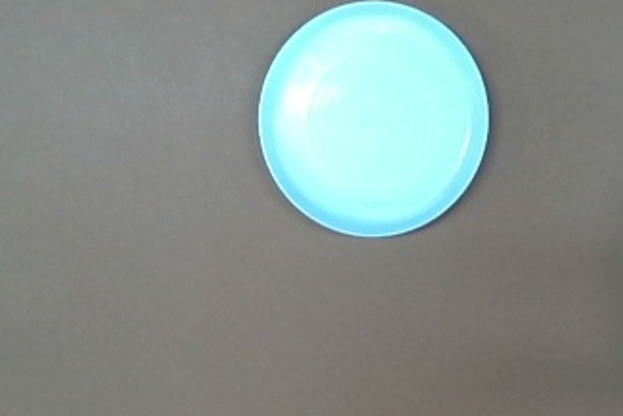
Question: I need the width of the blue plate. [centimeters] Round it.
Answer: About 19 cm.

